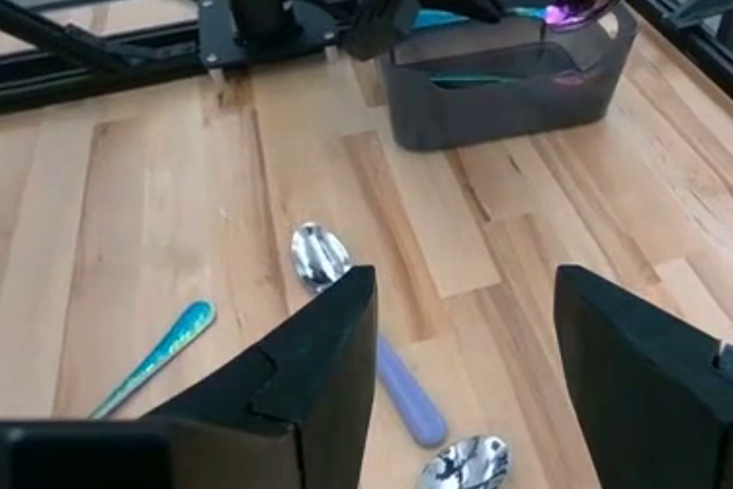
In the left-right direction, how far is the teal handle near 196,319 from the fingers?
Left 14.7cm

In a straight line, how far is the lavender handle near 423,417 from the fingertips?
25.2cm

Looking at this frame, how far are the fingertips from the silver spoon near 466,472?
23.0cm

how far ahead of the gripper tips is the teal handle near 196,319 along its axis
24.0cm

